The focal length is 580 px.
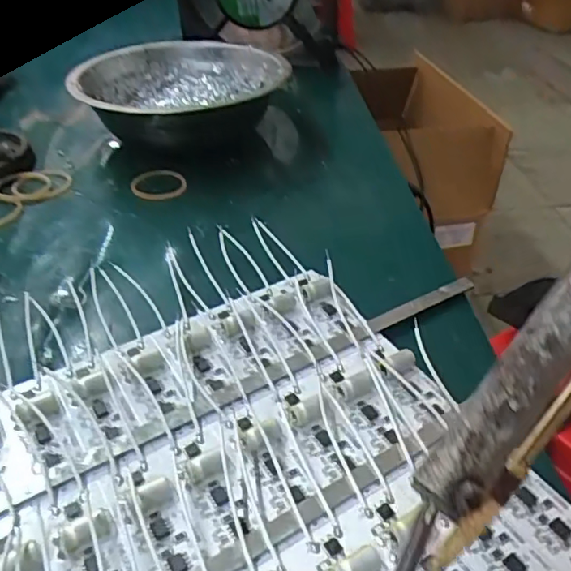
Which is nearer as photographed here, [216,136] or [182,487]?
[182,487]

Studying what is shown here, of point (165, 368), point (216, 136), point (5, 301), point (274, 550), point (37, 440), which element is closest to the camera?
point (274, 550)

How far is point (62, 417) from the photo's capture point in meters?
0.185

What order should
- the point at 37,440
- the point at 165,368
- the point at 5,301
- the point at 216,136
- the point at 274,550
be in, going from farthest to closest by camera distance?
the point at 216,136, the point at 5,301, the point at 165,368, the point at 37,440, the point at 274,550

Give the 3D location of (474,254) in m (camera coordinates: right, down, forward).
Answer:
(0.466, -0.077, 1.426)

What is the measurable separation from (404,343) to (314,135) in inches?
13.85

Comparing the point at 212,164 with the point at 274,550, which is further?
the point at 212,164

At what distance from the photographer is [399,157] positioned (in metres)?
0.962

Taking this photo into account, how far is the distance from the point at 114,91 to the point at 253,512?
0.318 metres

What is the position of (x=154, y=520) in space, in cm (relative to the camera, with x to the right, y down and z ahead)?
(-3.6, 6.4, 15.9)

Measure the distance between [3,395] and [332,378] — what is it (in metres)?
0.109

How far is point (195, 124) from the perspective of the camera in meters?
0.307

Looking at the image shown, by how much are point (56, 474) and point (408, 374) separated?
0.116m

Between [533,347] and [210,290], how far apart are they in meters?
0.136

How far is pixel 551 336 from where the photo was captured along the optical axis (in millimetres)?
122

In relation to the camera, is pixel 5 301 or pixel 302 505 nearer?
pixel 302 505

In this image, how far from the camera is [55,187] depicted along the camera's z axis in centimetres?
31.6

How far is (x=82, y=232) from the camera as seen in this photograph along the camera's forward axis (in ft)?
0.923

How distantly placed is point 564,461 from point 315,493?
1.936 feet

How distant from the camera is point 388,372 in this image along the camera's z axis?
195mm

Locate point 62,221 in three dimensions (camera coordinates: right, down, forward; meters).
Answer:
(-0.112, -0.032, 0.291)

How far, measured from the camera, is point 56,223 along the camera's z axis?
289 millimetres

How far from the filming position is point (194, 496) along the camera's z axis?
0.539ft
